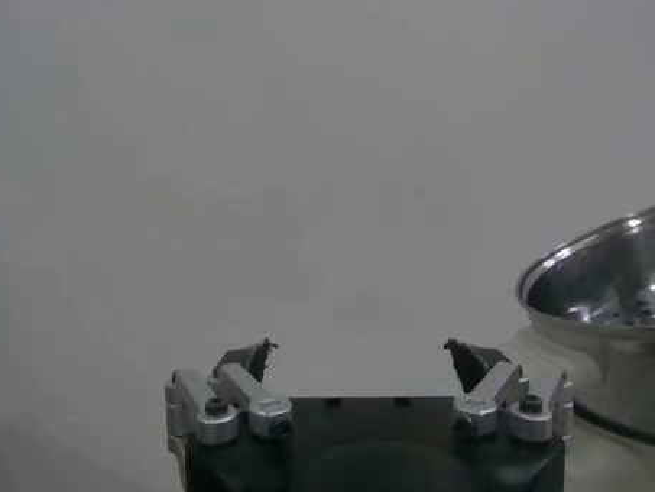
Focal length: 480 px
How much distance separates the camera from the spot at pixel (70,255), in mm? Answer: It's about 602 mm away.
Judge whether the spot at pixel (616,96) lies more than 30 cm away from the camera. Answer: Yes.
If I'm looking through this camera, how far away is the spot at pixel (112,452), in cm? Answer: Depth: 63.6 cm.
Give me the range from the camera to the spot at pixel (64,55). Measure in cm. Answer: 57.1 cm.
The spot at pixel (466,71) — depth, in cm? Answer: Roughly 58.0 cm.
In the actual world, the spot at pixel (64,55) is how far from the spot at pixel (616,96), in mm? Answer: They're about 684 mm apart.
